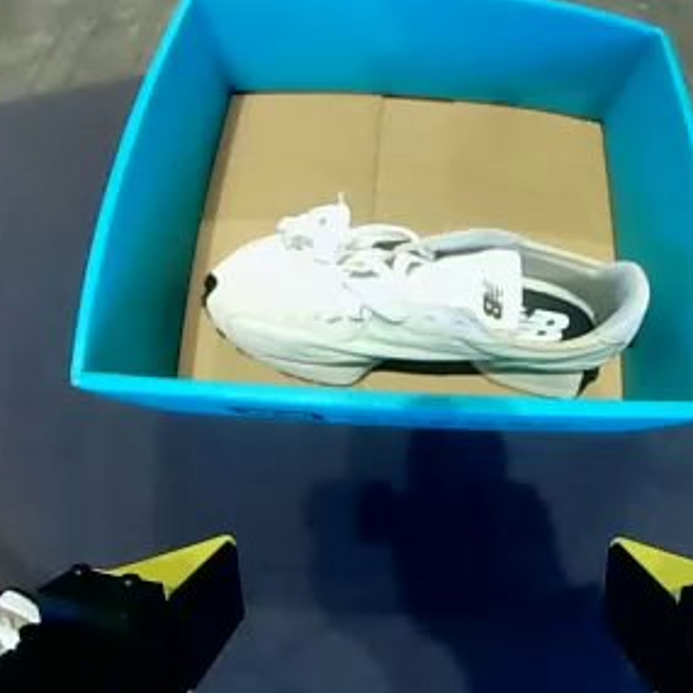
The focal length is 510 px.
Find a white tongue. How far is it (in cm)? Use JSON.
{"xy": [480, 280], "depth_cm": 29.3}
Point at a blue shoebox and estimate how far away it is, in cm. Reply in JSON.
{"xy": [387, 37], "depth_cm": 34.8}
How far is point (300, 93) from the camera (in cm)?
41.4
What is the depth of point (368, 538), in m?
0.361
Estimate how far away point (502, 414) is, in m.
0.247
